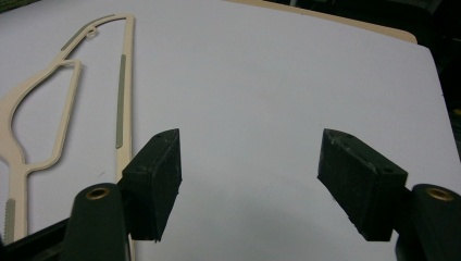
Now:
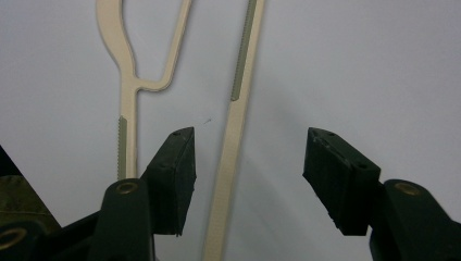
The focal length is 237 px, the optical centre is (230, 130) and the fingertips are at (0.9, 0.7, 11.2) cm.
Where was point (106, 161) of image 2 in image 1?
out of view
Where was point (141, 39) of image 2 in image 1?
[30, 137]
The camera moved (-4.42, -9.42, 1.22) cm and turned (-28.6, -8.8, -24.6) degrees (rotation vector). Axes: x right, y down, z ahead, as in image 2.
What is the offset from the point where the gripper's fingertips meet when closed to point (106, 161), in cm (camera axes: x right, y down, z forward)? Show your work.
Match in image 1: out of view, so can't triangulate
Depth by eye ≈ 16.4 cm
Right of the camera = (x − centre x) × depth ÷ focal length = (106 − 230) × 16.4 ÷ 237 = -8.6 cm
Down from the camera = (y − centre y) × depth ÷ focal length = (161 − 130) × 16.4 ÷ 237 = 2.1 cm
From the fingertips = (right, down, depth) − fingertips = (-8.6, 2.1, 16.4) − (0.9, 0.7, 11.2) = (-9.5, 1.4, 5.2) cm
Between the fingers? no
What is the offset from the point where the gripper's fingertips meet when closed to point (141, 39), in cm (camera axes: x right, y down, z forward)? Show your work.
Match in image 1: (30, 137)
Lens distortion: small
Corrected for the turn = (30, 137) rotated by (28.6, 8.8, 24.6) degrees = (94, -70)
Parallax in y = -70 − 39 = -109 px
Pixels from centre = -70 − 130 = -200 px
Depth = (focal length × move down − pixels from centre × move ahead) ÷ parallax = (237 × (-9.42) − (-200) × 1.22) ÷ (-109) = (-2232.54 − (-244)) ÷ (-109) = -1988.54 ÷ (-109) = 18.2 cm
Right of the camera = (x − centre x) × depth ÷ focal length = (141 − 230) × 18.2 ÷ 237 = -6.8 cm
Down from the camera = (y − centre y) × depth ÷ focal length = (39 − 130) × 18.2 ÷ 237 = -7.0 cm
From the fingertips = (right, down, depth) − fingertips = (-6.8, -7.0, 18.2) − (0.9, 0.7, 11.2) = (-7.7, -7.7, 7.0) cm
Between the fingers? no
